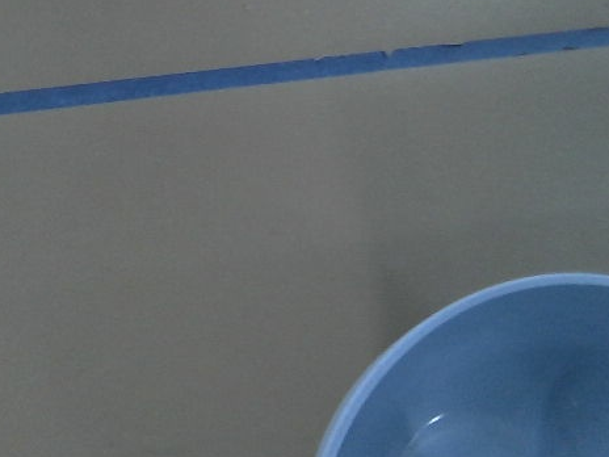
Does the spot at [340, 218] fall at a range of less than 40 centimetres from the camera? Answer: Yes
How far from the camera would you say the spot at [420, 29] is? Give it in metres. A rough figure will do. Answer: I'd estimate 0.29 metres.
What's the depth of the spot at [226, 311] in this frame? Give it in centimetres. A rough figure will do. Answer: I'd estimate 25 centimetres.
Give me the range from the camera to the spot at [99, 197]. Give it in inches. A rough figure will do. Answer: It's about 10 inches away.
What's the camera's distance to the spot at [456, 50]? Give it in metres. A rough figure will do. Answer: Its depth is about 0.29 metres.
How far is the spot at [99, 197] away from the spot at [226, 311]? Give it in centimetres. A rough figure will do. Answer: The distance is about 7 centimetres.
